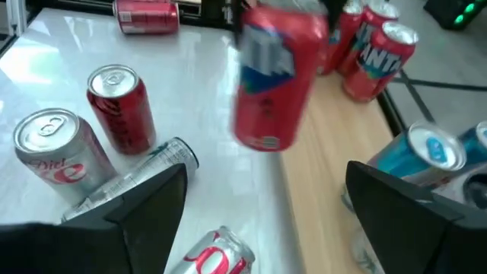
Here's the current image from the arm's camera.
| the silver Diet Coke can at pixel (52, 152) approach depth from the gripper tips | 4.2in |
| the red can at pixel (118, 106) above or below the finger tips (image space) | above |
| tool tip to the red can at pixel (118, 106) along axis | 6.8in |
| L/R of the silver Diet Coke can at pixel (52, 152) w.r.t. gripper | left |
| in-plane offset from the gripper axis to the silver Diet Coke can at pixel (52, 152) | left 7.2in and down 1.4in |
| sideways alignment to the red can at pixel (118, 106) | left 5.9in |
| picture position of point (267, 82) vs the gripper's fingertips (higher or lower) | higher |
